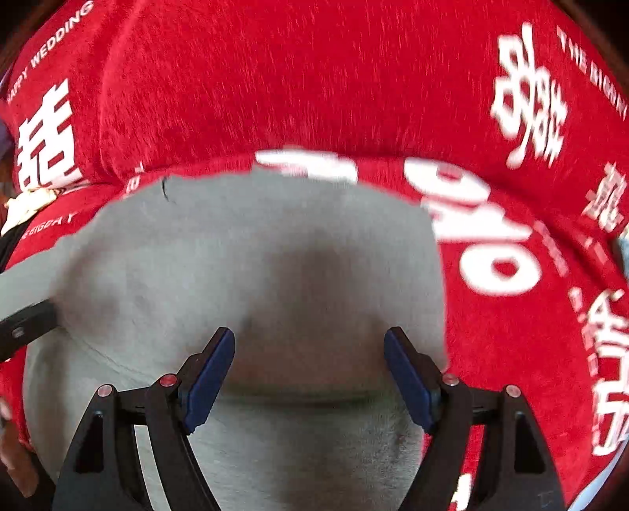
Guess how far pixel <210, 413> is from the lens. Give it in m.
about 0.122 meters
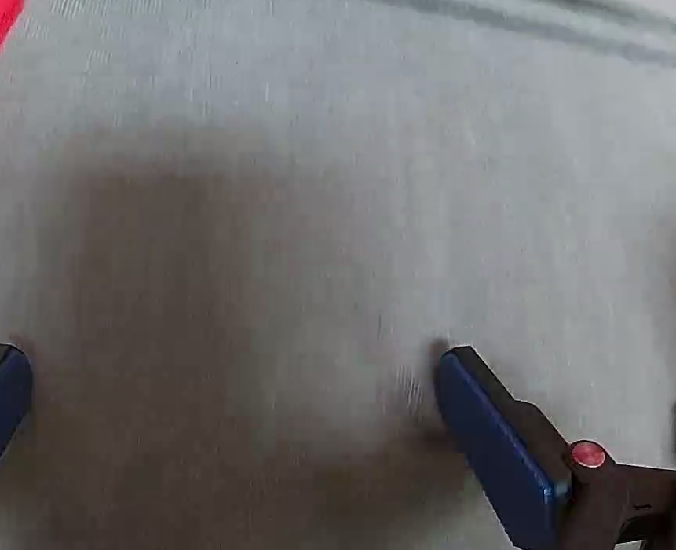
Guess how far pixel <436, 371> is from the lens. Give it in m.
about 0.133 meters
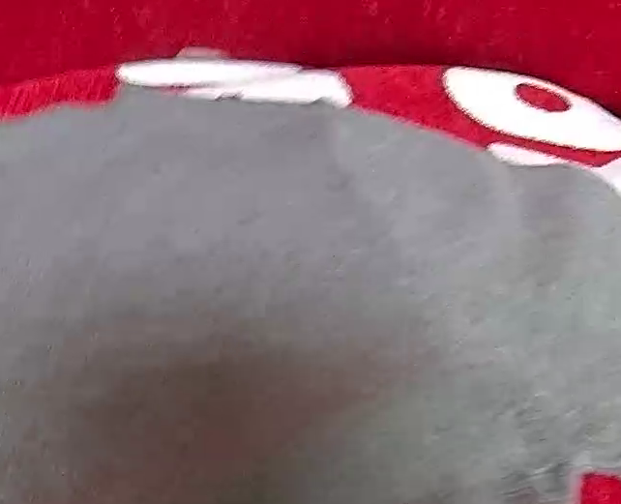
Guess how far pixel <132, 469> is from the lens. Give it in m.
about 0.141 meters
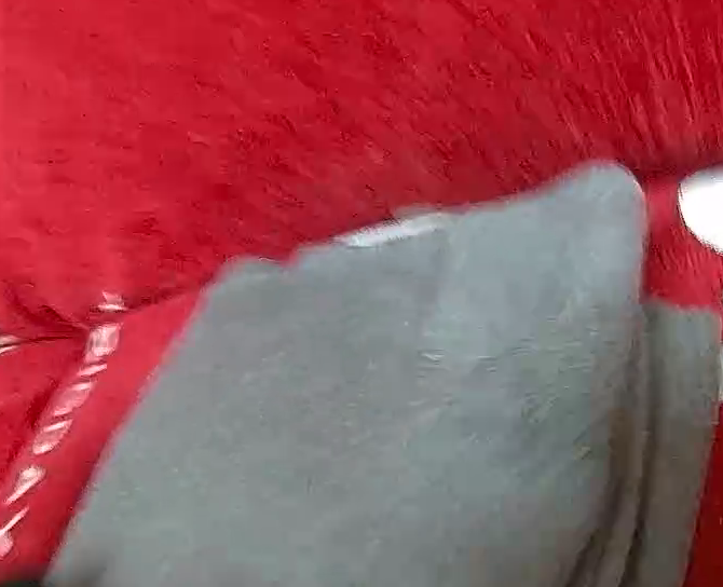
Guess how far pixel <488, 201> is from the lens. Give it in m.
about 0.309 meters
